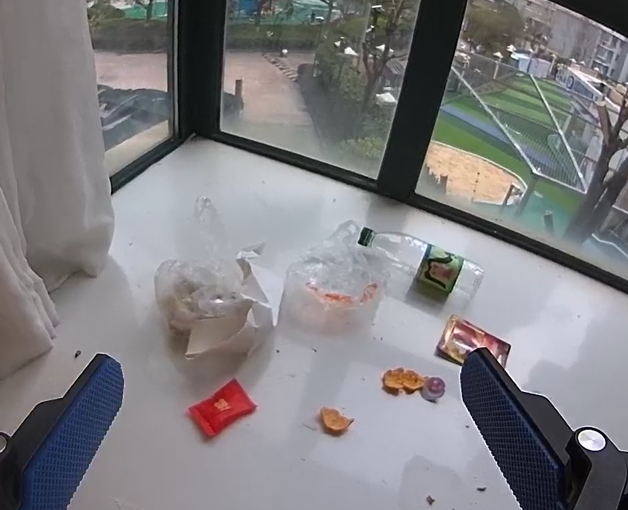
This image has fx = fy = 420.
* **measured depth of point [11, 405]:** 412 mm
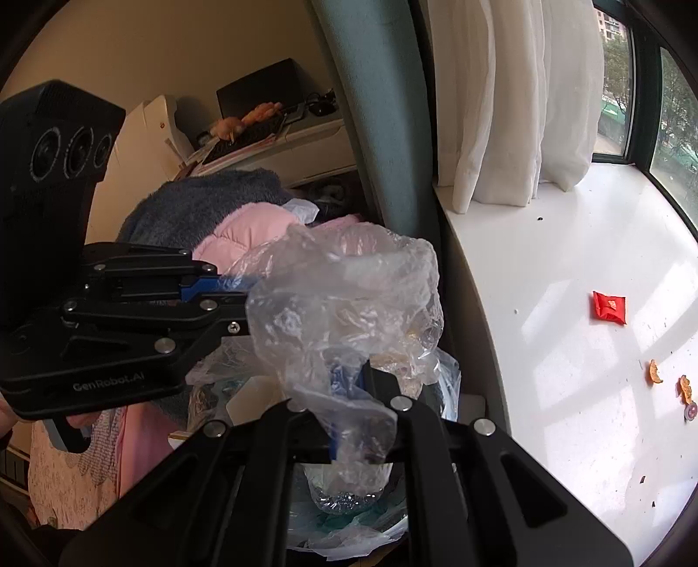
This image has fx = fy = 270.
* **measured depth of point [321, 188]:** 623 mm
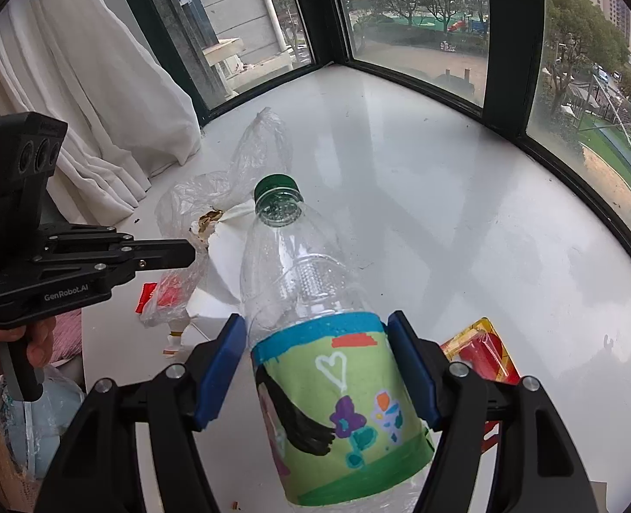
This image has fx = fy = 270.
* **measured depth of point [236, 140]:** 472 mm
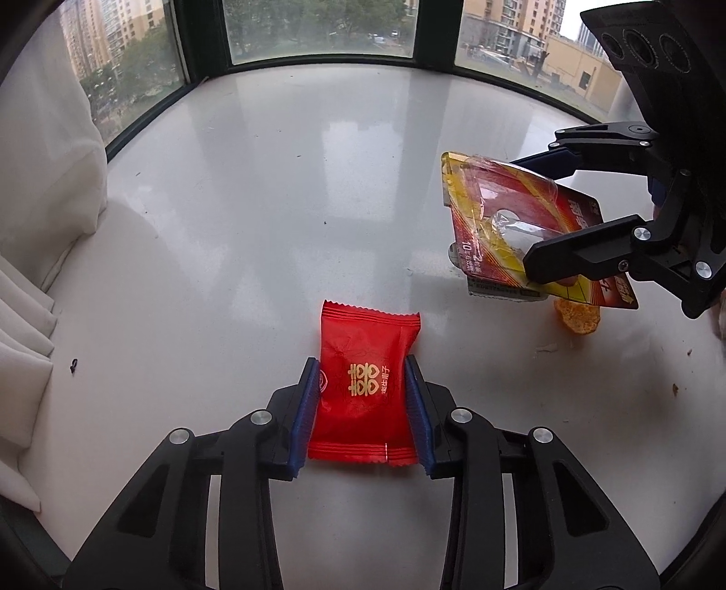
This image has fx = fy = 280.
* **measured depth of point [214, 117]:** 280 mm
